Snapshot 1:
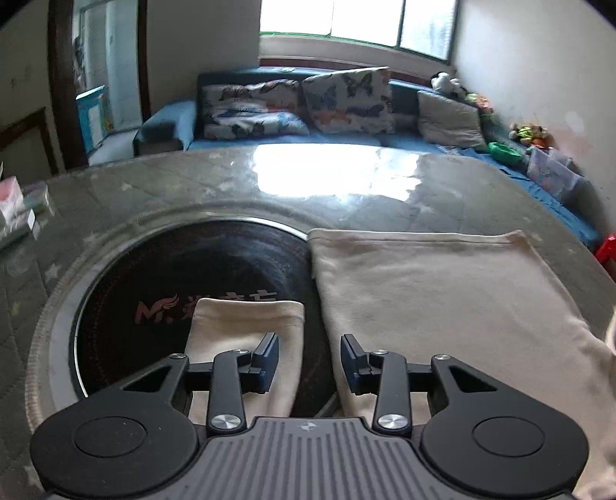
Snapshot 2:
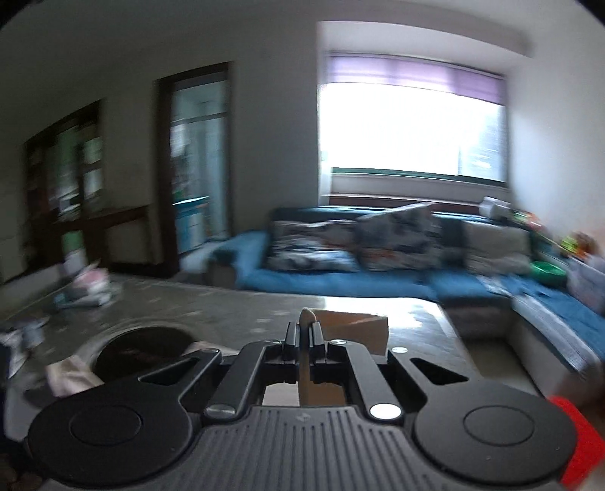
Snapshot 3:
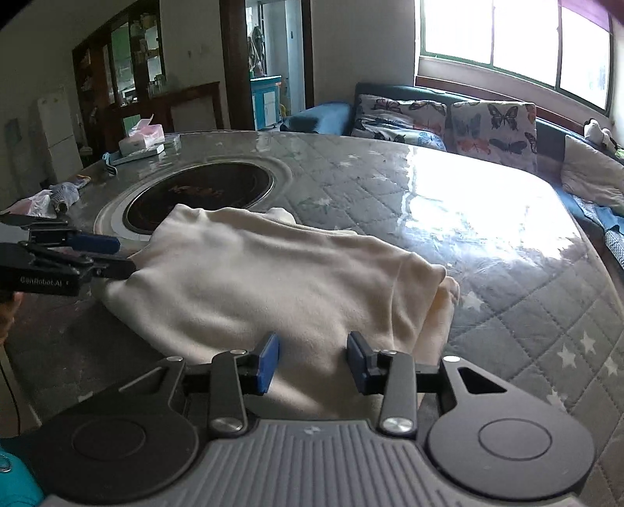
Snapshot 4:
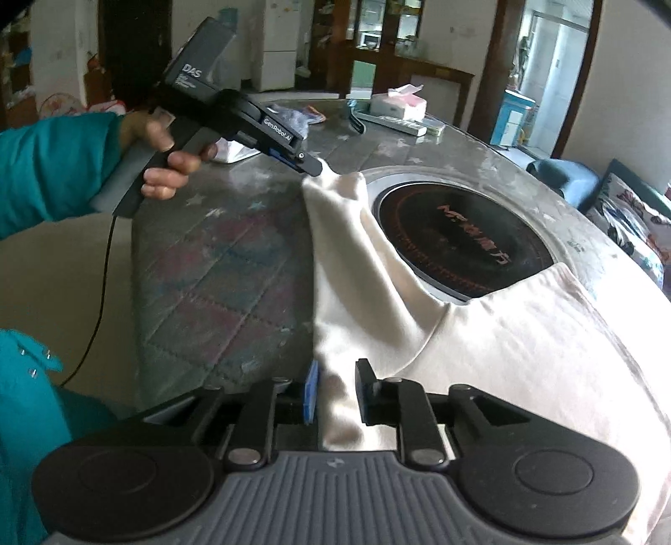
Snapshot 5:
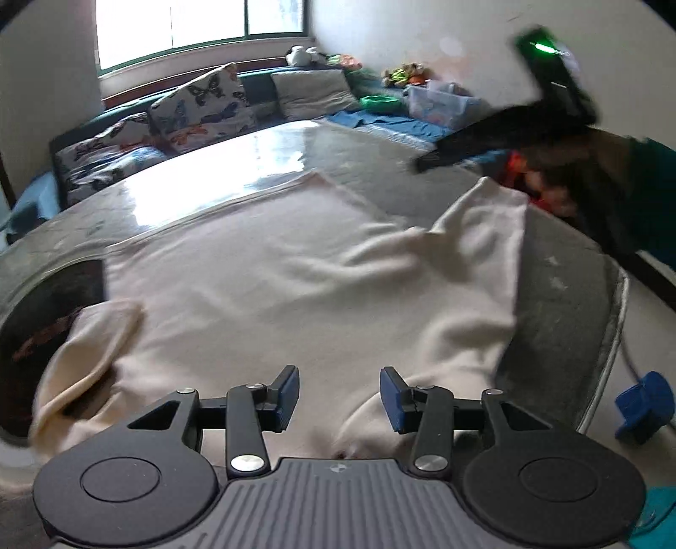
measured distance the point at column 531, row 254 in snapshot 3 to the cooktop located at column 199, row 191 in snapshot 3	17.8 inches
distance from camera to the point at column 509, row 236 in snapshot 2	69.8 inches
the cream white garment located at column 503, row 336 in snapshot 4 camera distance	8.4 inches
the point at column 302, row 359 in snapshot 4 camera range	7.7 inches
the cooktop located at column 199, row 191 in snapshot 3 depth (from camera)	15.6 inches
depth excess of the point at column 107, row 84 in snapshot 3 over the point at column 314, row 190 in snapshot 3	96.5 inches
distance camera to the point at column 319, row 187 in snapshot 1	14.2 inches
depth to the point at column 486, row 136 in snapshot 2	94.3 inches
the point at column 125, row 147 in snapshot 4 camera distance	8.1 inches
